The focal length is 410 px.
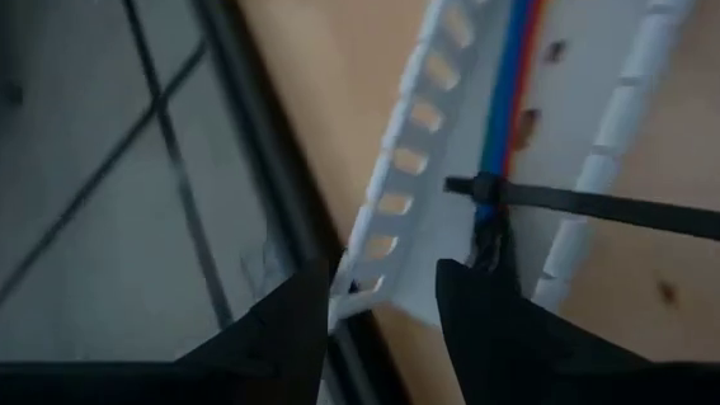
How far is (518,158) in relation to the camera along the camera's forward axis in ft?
0.43

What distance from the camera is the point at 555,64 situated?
12.8 centimetres

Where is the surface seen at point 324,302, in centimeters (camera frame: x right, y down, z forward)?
(-0.8, 2.2, 8.9)

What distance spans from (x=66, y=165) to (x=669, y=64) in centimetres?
244.2

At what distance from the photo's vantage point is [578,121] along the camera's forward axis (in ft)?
0.41

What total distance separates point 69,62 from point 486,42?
2519 millimetres

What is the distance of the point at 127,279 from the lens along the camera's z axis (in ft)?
5.33

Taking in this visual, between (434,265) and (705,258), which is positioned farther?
(434,265)

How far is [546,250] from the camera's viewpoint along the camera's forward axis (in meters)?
0.12

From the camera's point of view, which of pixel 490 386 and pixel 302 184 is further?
pixel 302 184

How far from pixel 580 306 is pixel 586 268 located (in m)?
0.01

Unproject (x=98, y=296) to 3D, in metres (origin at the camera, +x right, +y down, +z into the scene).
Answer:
(-1.141, 0.410, 1.749)

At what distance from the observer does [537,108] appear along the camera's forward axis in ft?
0.43

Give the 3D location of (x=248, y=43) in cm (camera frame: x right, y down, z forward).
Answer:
(-5.5, -7.8, 20.1)

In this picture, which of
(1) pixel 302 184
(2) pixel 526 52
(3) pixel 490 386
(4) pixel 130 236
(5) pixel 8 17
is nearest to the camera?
(3) pixel 490 386

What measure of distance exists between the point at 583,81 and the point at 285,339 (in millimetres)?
114

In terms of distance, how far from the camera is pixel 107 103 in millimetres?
1801

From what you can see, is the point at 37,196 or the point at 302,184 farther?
the point at 37,196

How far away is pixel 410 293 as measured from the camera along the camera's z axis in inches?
5.90

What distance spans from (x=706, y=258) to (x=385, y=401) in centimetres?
10.3

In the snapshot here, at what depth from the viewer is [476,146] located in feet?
0.46

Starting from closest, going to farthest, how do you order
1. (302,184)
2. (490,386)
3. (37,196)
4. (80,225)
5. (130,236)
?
(490,386)
(302,184)
(130,236)
(80,225)
(37,196)

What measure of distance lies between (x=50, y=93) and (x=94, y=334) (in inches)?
52.21
